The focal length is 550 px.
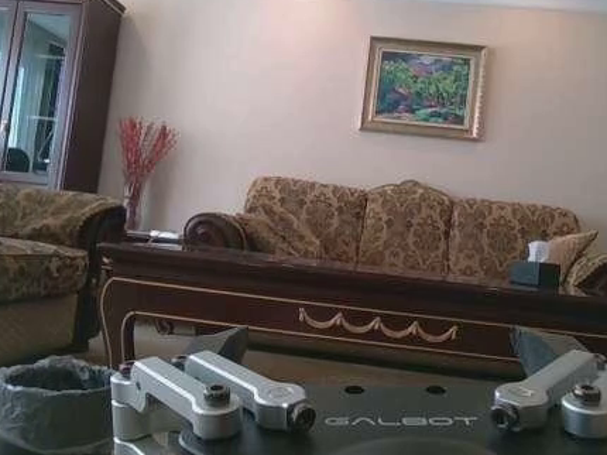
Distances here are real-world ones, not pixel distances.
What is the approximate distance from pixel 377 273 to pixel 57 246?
1311 millimetres

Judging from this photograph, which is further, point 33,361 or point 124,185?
point 124,185

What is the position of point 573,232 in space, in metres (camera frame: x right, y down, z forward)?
(1.595, 0.031, 3.125)

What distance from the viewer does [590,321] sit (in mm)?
1462

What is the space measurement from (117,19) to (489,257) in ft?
9.858

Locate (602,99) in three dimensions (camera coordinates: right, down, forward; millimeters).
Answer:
(1956, -839, 3422)

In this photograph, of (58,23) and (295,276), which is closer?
(295,276)

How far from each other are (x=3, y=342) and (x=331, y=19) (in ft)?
9.291

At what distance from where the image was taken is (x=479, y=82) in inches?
139.95

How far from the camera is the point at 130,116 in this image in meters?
3.976

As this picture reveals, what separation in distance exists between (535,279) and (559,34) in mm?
2421

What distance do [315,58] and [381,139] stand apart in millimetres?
727

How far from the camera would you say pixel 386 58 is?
12.072 ft

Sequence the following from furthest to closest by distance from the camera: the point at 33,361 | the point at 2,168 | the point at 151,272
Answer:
the point at 2,168
the point at 33,361
the point at 151,272

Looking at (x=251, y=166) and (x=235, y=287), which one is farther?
(x=251, y=166)

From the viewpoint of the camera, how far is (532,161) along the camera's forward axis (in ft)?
11.425

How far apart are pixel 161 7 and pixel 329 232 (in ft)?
6.795

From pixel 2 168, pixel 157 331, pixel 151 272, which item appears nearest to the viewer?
pixel 151 272

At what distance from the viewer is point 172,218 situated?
12.718 feet

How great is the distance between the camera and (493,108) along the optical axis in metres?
3.545

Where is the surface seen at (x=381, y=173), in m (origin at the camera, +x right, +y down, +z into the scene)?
(0.526, -0.364, 3.655)

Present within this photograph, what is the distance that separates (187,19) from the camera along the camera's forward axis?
12.929ft

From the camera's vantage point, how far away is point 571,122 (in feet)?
11.318
